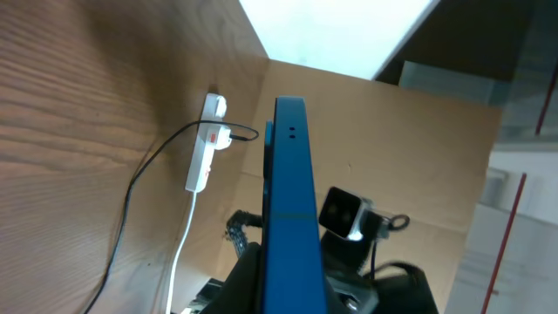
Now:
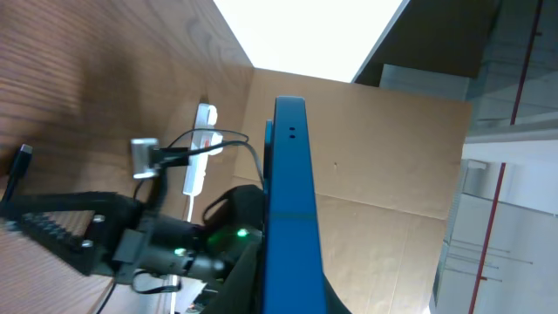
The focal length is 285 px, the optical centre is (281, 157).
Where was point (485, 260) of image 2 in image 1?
[497, 273]
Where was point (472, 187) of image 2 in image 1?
[489, 197]
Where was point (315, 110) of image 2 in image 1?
[331, 107]
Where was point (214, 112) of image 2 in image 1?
[223, 103]
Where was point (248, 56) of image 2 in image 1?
[264, 45]
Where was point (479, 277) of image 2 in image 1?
[491, 290]
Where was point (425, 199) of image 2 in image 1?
[444, 209]
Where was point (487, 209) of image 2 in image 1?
[504, 221]
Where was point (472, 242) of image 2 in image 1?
[484, 253]
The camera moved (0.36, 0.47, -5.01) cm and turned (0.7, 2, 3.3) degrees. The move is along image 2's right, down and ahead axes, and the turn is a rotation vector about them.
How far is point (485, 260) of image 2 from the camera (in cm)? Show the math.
In image 1: (497, 273)
Lens distortion: small
With the camera's turn undone = (497, 273) rotated by (-0.7, -2, -3.3) degrees = (489, 262)
Parallax in x = 489 - 485 = 4 px, too small to triangulate
Depth ≈ 280.1 cm
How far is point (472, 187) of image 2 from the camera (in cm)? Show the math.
In image 1: (489, 197)
Lens distortion: small
With the camera's turn undone = (489, 197) rotated by (-0.7, -2, -3.3) degrees = (476, 188)
Parallax in x = 476 - 472 = 4 px, too small to triangulate
Depth ≈ 288.9 cm
